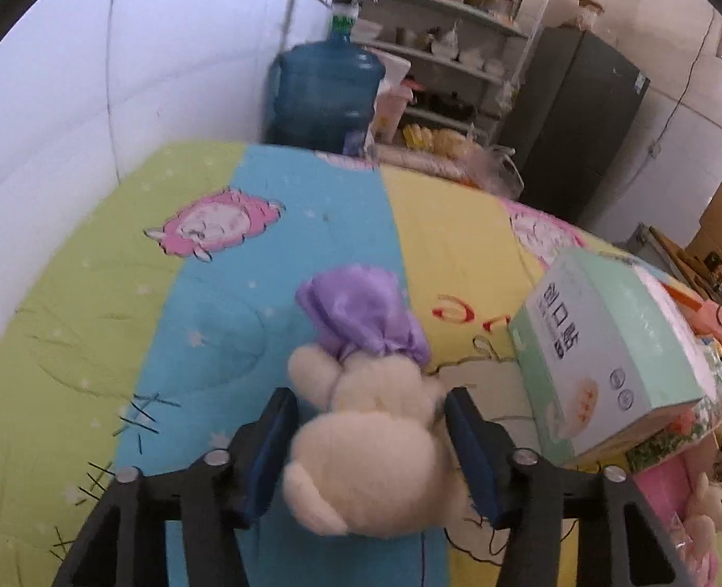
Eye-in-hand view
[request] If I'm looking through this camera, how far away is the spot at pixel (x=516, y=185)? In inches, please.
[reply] 34.8 inches
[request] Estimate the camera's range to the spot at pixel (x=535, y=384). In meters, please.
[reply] 0.141 meters
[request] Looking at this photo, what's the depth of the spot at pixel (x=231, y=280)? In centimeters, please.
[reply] 16.0 centimeters
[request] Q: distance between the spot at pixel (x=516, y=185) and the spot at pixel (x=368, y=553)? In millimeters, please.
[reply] 1028 millimeters
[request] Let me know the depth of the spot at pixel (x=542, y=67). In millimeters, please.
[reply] 1330 millimeters
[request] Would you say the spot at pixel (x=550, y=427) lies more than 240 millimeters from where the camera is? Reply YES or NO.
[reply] NO
